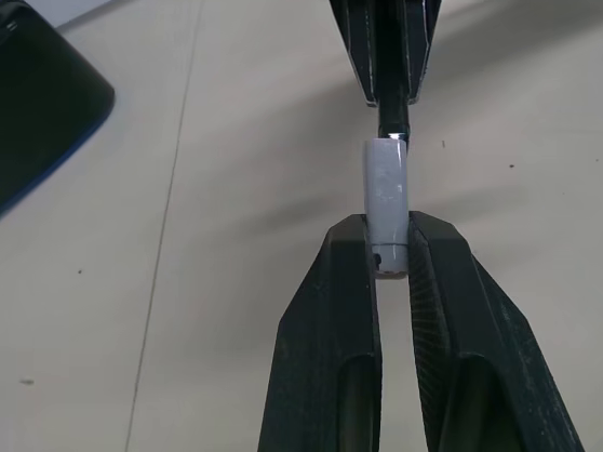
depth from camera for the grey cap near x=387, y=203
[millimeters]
Roughly 94 mm
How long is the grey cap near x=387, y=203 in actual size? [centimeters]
Roughly 3.2 cm
